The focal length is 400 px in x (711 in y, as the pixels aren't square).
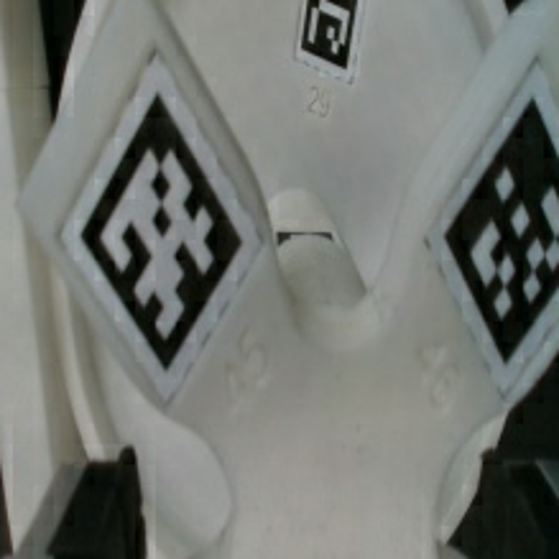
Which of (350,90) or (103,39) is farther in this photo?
(350,90)

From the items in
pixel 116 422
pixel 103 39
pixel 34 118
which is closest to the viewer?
pixel 103 39

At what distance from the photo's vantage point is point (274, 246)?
0.242 feet

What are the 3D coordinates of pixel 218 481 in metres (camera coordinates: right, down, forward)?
(-0.030, 0.056, 0.199)

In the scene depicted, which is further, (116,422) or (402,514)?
(116,422)

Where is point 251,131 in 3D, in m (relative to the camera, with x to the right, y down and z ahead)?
(-0.012, -0.036, 0.172)

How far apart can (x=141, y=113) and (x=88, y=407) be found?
13.8 centimetres

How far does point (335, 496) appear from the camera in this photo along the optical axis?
0.080 meters

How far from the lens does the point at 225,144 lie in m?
0.070

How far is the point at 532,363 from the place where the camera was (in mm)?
77

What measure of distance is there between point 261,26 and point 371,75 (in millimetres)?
47

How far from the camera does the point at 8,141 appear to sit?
150 mm

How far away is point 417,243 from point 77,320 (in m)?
0.154

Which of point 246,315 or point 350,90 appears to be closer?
point 246,315

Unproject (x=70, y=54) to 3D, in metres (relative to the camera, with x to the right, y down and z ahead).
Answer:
(-0.086, -0.052, 0.167)

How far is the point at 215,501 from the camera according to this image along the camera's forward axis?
0.660 feet

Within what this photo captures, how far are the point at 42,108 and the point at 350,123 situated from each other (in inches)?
4.96

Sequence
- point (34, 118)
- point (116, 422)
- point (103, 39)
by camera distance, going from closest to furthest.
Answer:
point (103, 39) < point (34, 118) < point (116, 422)

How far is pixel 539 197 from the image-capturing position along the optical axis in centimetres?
7.2

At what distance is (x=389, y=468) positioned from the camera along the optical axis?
79mm

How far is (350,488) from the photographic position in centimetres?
8.0

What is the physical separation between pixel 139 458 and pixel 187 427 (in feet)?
0.434

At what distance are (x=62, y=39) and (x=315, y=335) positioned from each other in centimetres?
14.4
